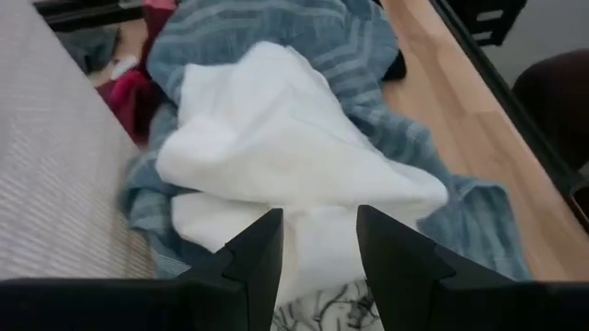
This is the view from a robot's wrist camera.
Is it a move to the right to line the TCP up with the light blue garment at 336,30? Answer yes or no.
yes
Along the gripper's forward direction, how far do the fingertips have left to the light blue garment at 336,30, in centimetres? Round it.
22 cm
Sideways adjustment for the white garment at 267,148, in centimetres? Round it.
3 cm left
Going by the picture from the wrist, should the gripper shift up or shift down to point at the light blue garment at 336,30?
up
How far forward must the end effector still travel before its fingertips draw even with the white garment at 267,148, in centimetres? Round it.
6 cm
